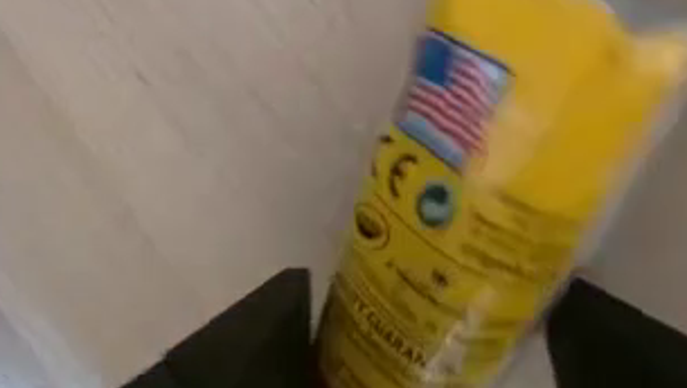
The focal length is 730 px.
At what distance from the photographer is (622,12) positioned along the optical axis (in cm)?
6.6

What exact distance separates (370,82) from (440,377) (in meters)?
0.04

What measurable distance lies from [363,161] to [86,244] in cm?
5.3

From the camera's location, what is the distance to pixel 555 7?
0.221ft

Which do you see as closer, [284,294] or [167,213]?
[284,294]

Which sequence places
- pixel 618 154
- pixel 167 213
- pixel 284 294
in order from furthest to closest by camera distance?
pixel 167 213, pixel 284 294, pixel 618 154

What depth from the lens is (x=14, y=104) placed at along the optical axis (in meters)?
0.12

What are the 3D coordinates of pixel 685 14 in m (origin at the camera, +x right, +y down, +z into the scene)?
(0.040, -0.021, 0.083)

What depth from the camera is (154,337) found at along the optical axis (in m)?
0.12

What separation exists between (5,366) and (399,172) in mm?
95

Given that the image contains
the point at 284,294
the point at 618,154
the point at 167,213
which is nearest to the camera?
the point at 618,154

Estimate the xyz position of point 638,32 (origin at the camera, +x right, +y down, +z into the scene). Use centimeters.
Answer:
(2.7, -1.5, 6.5)

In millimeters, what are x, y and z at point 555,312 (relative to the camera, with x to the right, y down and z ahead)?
(29, 16, 100)

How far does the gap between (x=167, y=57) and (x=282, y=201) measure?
2.8 centimetres

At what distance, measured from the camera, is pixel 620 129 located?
0.07 metres

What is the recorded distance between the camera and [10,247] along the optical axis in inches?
5.13

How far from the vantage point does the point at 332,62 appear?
10.0cm

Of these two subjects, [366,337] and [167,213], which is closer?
[366,337]

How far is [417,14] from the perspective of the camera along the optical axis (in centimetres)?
9.4

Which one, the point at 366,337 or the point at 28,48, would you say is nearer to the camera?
the point at 366,337

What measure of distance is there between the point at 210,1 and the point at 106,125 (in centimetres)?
2.8

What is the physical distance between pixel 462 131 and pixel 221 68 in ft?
0.15

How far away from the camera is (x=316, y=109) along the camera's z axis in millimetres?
103
